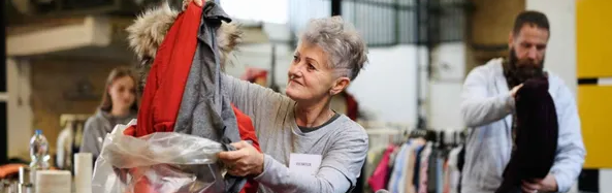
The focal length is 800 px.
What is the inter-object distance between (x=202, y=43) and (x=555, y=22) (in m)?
2.50

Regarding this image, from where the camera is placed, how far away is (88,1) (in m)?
6.47

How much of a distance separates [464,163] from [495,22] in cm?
645

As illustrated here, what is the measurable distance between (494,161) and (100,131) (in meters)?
2.00

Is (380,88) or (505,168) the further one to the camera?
(380,88)

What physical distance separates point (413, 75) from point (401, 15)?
75 cm

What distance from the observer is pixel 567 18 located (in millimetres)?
3737

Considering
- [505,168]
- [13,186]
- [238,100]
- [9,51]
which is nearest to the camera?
[238,100]

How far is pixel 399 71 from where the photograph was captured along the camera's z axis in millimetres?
9404

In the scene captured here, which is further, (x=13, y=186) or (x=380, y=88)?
(x=380, y=88)

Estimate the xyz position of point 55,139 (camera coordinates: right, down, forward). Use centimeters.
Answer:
(-199, 34, 633)

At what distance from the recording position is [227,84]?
78.6 inches

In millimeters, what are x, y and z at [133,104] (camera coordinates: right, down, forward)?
(-888, 43, 4120)

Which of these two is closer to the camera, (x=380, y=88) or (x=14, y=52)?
(x=14, y=52)

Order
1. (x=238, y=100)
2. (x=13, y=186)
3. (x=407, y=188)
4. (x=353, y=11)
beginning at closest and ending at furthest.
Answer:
1. (x=238, y=100)
2. (x=13, y=186)
3. (x=407, y=188)
4. (x=353, y=11)

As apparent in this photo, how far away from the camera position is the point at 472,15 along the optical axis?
9.75 meters

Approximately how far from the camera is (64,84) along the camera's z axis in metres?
7.64

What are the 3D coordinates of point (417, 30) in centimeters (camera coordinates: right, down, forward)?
(134, -80, 965)

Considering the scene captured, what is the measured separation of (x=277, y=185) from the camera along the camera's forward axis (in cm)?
166

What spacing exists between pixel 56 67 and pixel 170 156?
6.33 metres

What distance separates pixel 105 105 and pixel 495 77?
2079 millimetres

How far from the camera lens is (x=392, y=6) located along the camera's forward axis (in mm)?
9660

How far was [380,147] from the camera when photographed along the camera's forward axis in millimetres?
5437
